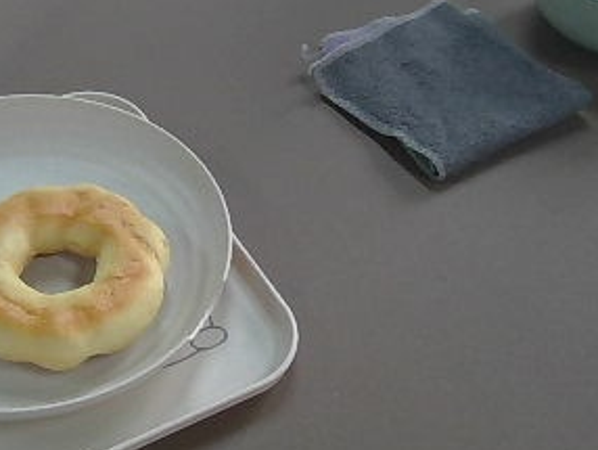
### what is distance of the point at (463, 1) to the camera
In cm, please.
67.3 centimetres

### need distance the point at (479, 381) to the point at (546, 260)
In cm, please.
9.1 centimetres

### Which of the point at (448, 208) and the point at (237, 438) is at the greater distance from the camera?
the point at (448, 208)

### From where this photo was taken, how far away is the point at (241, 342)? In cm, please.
45.9 centimetres

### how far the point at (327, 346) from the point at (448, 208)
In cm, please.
12.0 centimetres

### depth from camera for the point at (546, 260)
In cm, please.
51.9 centimetres

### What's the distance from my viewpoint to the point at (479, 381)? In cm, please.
46.2 centimetres

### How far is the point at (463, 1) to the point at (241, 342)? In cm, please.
32.8 centimetres

